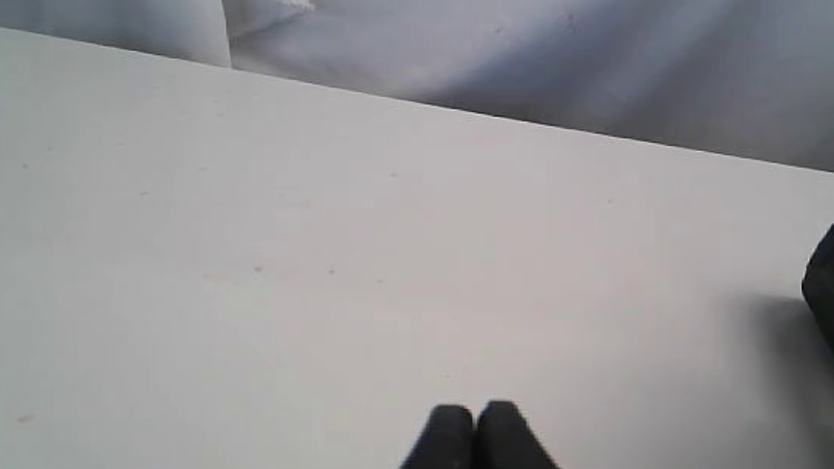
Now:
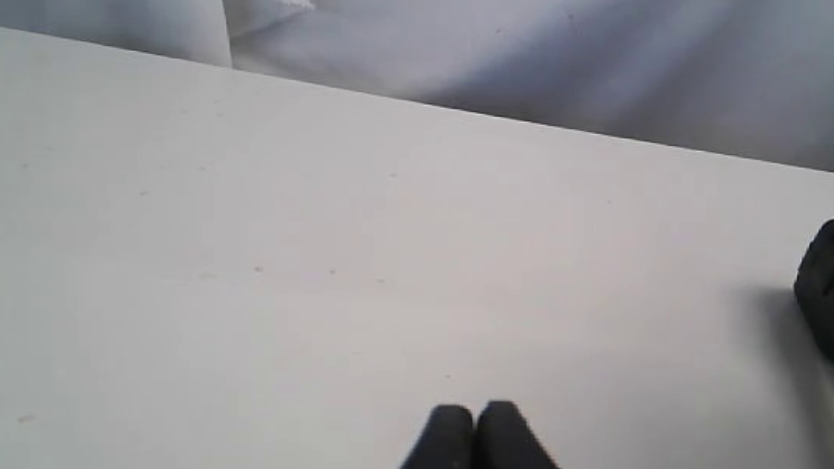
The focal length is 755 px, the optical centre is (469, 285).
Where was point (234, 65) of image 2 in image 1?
[234, 65]
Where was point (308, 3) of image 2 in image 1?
[308, 4]
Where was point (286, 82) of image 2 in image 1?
[286, 82]
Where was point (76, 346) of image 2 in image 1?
[76, 348]
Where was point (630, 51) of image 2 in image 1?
[630, 51]
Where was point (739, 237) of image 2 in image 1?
[740, 238]
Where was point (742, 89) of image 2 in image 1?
[742, 90]
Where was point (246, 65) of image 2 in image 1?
[246, 65]
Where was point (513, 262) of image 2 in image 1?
[514, 262]
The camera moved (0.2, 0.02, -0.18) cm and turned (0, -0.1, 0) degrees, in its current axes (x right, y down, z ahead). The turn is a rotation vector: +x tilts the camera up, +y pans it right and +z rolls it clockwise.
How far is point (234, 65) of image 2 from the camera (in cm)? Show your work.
Match in image 1: (234, 65)
Lens distortion: small
Corrected for the turn = (234, 65) rotated by (0, 0.1, 0) degrees = (235, 65)
Parallax in x = 235 - 234 = 1 px, too small to triangulate
Depth ≈ 88.1 cm
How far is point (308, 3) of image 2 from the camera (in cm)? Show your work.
Match in image 1: (308, 4)
Lens distortion: small
Corrected for the turn = (308, 4) rotated by (0, 0.1, 0) degrees = (309, 4)
Parallax in x = 309 - 308 = 1 px, too small to triangulate
Depth ≈ 82.3 cm
